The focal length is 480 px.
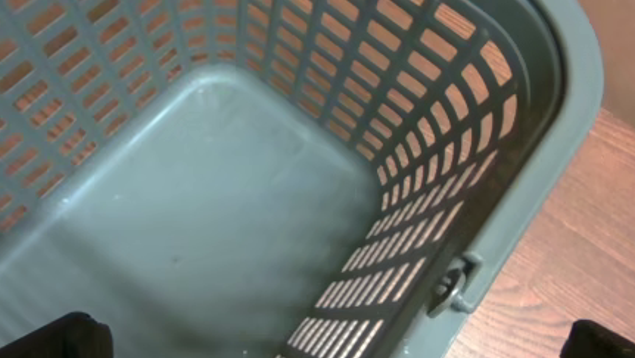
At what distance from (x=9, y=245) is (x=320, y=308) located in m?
0.257

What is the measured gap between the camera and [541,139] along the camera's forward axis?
20.8cm

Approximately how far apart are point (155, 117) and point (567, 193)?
1.446 feet

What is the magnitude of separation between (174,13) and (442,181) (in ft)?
0.820

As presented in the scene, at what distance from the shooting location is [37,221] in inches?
15.89

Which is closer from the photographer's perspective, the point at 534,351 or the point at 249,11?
the point at 249,11

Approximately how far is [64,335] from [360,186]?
383 mm

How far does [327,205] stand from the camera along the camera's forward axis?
0.450 metres

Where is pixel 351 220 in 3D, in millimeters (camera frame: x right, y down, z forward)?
(32, 38, 446)

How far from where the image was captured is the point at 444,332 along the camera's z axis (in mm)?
180

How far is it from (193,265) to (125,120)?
0.143m

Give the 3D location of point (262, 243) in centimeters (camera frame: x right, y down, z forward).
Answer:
(-4.9, 5.8, 43.4)

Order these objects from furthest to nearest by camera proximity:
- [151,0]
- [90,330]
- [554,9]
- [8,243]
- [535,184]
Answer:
[8,243] > [151,0] > [554,9] > [535,184] > [90,330]

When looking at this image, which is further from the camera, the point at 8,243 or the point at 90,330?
the point at 8,243

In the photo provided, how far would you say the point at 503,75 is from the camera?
28.3 cm

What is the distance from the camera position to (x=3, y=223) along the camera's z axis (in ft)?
1.247

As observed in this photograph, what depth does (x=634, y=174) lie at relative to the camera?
0.539 meters

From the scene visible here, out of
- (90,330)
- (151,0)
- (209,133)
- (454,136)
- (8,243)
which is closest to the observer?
(90,330)

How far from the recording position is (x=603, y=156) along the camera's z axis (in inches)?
21.31

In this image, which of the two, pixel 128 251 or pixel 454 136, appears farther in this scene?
pixel 128 251

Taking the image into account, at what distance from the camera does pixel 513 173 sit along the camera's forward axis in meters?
0.201

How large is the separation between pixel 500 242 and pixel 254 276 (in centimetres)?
27.7

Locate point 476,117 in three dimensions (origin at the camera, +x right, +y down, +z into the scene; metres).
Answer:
(0.100, -0.039, 0.297)
